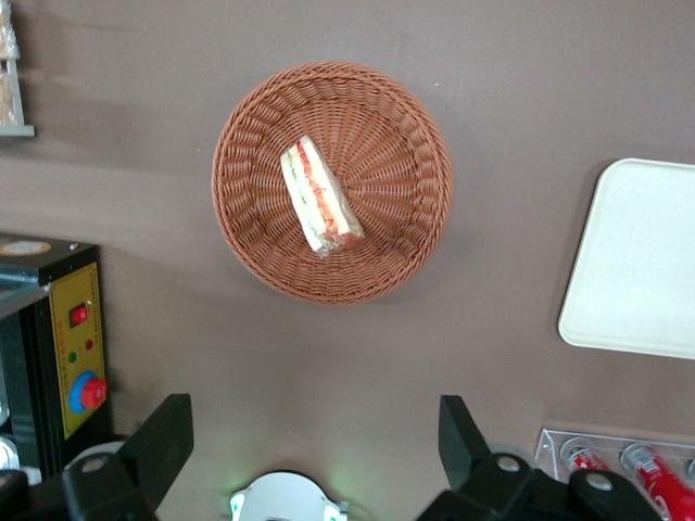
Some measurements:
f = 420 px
How far to go forward till I'm level with the basket at pixel column 401, row 163, in cm? A rough figure will do. Tell me briefly.
Estimated 40 cm.
Is the basket at pixel column 401, row 163 right of the gripper or left of it? Tell me briefly.
Right for the basket at pixel column 401, row 163.
what correction lines the end effector up with the sandwich at pixel column 317, row 199? horizontal and vertical
(Unit: cm) A rough figure will do. Answer in a sentence.
Shift it 2 cm left and 7 cm up.
How far forward of the tool tip is the sandwich at pixel column 317, row 199, along the tool axis, in cm? A rough figure will do. Tell me briefly.
32 cm ahead.
